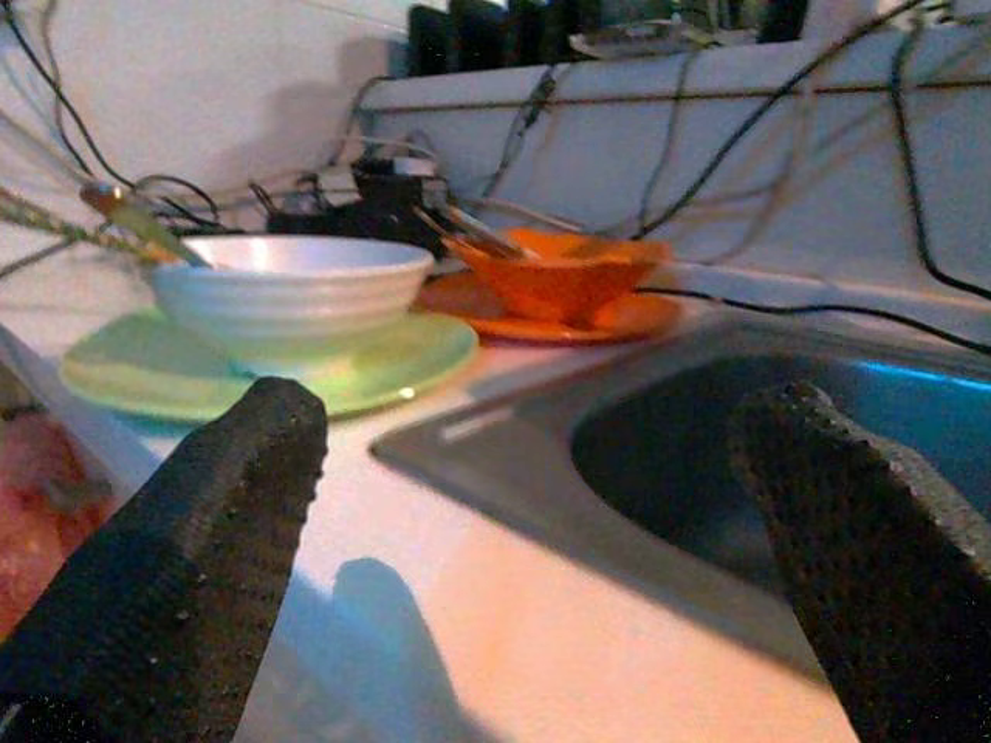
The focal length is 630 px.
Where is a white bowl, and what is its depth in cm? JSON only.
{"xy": [281, 302], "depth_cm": 28.2}
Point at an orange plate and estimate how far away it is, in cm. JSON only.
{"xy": [635, 316], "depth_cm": 51.7}
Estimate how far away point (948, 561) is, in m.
0.06
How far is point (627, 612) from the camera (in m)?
0.18
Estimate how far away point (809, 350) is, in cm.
48.3
